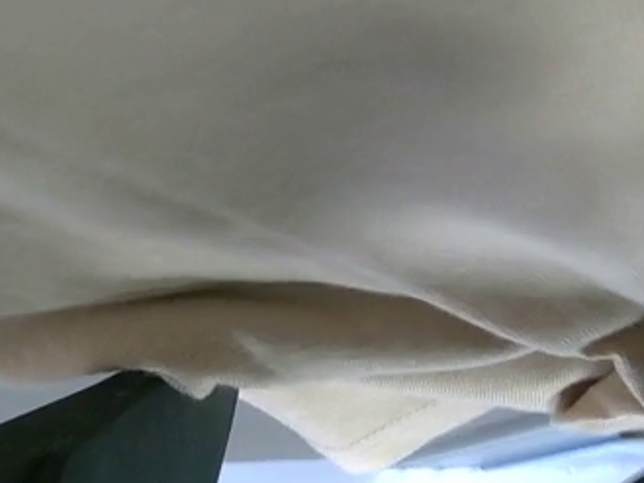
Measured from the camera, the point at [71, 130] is 9 centimetres away.
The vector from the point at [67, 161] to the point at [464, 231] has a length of 5 centimetres.
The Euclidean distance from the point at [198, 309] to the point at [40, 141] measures 4 centimetres.
